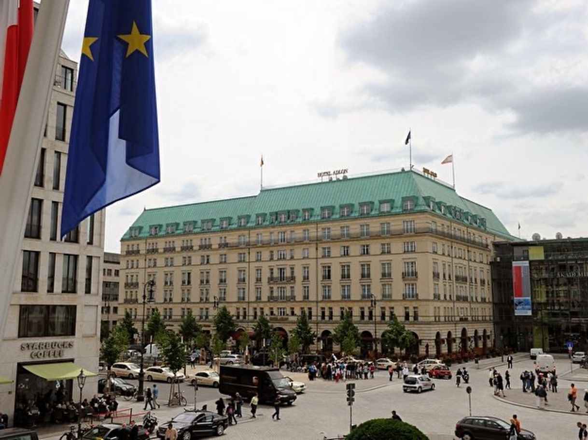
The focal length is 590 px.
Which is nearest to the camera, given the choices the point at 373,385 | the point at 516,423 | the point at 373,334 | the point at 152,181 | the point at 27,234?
the point at 152,181

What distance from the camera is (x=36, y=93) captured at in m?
7.23

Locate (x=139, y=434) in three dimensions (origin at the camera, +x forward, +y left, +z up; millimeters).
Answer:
(28125, 7355, -10267)

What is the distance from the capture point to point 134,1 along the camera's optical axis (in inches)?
337

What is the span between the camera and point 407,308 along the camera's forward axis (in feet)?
252

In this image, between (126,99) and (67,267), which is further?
(67,267)

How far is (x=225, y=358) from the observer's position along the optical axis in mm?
69062

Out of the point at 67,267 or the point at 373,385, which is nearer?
the point at 67,267

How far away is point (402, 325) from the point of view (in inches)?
2872

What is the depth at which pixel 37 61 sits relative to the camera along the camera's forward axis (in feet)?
23.7

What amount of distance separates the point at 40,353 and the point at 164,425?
9270mm

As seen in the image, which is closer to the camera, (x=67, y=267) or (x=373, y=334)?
(x=67, y=267)

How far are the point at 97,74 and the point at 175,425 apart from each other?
24542mm

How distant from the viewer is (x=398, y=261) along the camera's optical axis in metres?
78.9

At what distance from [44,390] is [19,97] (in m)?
31.6

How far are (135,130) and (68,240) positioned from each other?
30.4m

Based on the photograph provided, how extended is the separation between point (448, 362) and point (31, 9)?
69.2m

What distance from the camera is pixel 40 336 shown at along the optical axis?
34188 mm

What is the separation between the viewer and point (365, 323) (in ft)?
260

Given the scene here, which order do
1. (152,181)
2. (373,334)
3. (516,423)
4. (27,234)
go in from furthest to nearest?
(373,334) → (27,234) → (516,423) → (152,181)

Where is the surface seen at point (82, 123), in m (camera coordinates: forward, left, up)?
(8.57, 3.08, 1.41)

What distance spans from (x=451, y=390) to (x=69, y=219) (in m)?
45.5

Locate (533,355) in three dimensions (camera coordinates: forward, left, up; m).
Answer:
(79.56, -32.27, -18.36)
